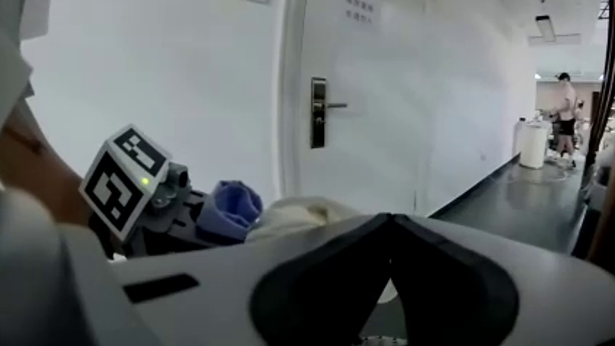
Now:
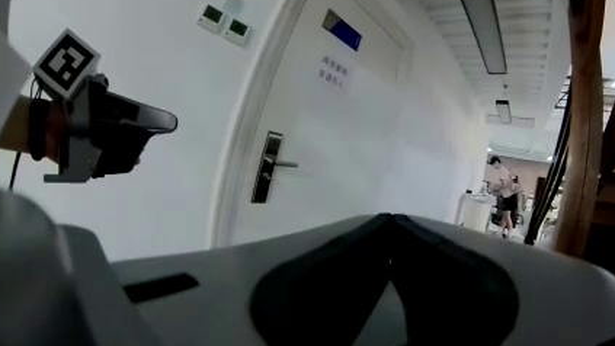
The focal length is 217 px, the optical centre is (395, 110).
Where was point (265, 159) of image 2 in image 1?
[315, 104]
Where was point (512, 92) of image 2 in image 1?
[551, 6]
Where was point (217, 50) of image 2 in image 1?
[242, 12]
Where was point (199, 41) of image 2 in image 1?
[223, 7]
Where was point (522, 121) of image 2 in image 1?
[567, 38]
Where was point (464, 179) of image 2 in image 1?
[516, 107]
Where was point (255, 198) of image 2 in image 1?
[313, 143]
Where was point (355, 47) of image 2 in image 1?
out of view
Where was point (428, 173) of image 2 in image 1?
[477, 103]
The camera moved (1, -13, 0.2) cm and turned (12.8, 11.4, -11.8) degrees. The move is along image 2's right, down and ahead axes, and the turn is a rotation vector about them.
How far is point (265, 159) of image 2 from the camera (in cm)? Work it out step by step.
Same point in image 1: (315, 104)
Lens distortion: too large to triangulate
Estimated depth ≈ 87.2 cm
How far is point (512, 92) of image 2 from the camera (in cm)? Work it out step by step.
Same point in image 1: (551, 6)
Lens distortion: too large to triangulate
Estimated depth ≈ 324.1 cm
